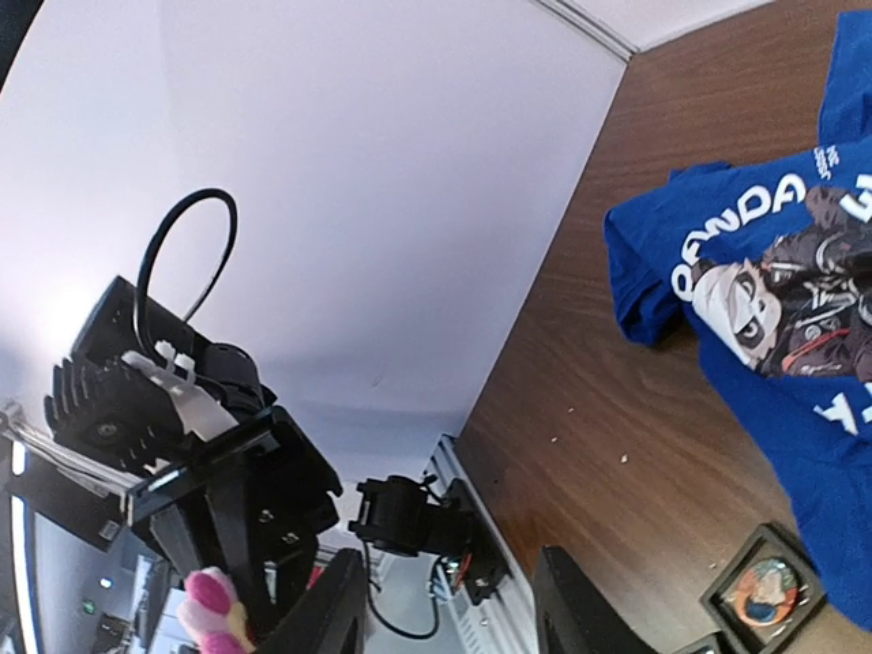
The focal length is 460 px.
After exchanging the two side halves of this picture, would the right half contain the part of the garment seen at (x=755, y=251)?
No
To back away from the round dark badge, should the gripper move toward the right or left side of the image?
Left
